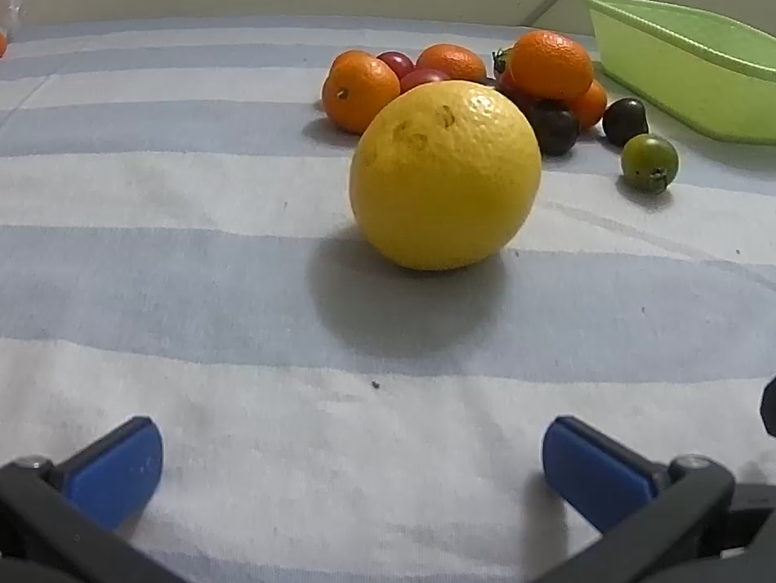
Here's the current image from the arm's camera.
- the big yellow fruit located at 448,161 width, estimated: 6.0 centimetres
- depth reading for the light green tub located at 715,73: 28.0 centimetres
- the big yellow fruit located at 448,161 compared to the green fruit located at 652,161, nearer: The big yellow fruit
